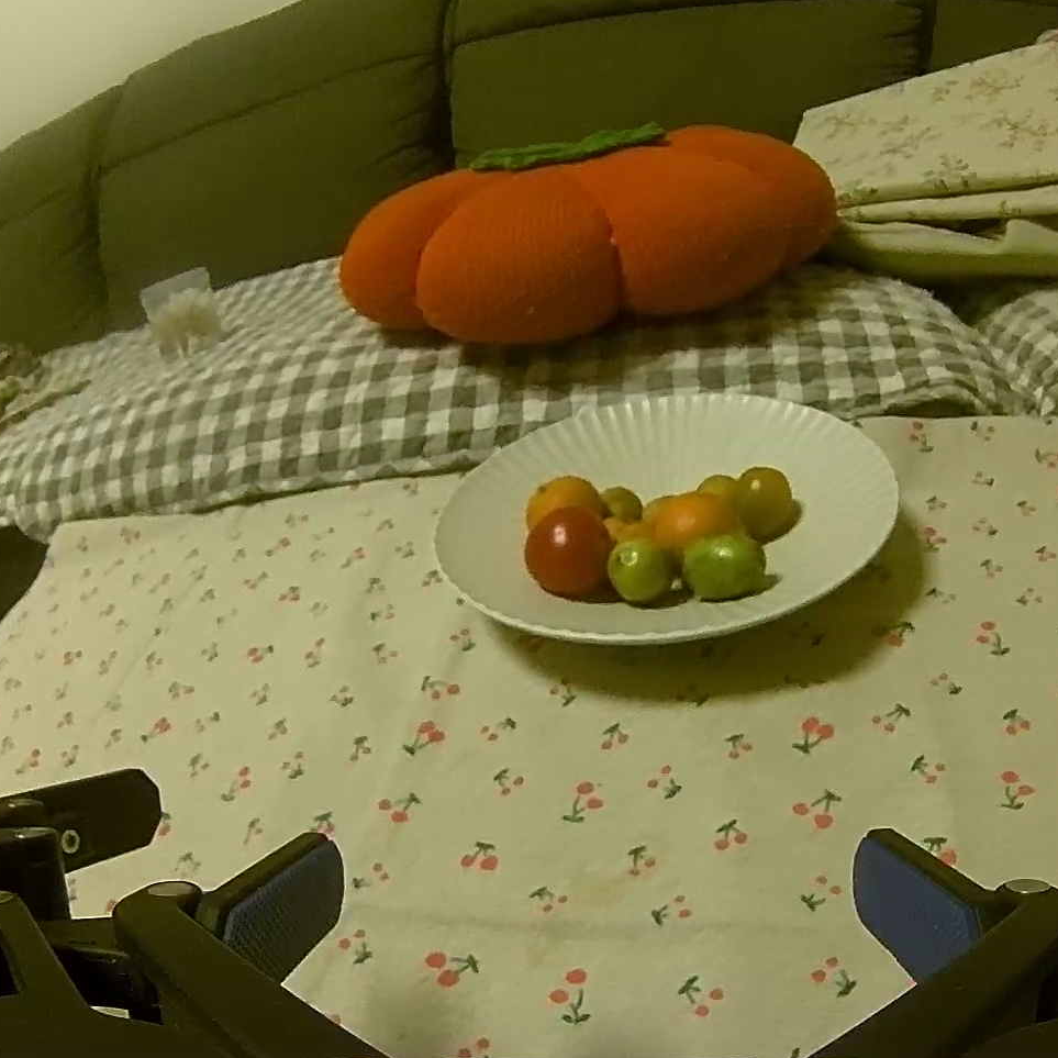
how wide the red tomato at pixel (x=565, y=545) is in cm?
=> 3.6cm
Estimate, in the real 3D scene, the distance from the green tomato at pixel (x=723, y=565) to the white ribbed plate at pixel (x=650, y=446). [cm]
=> 14.3cm
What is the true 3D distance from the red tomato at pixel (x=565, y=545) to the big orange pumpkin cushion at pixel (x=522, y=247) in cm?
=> 22.1cm
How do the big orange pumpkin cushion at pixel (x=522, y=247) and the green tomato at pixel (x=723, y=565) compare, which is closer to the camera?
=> the green tomato
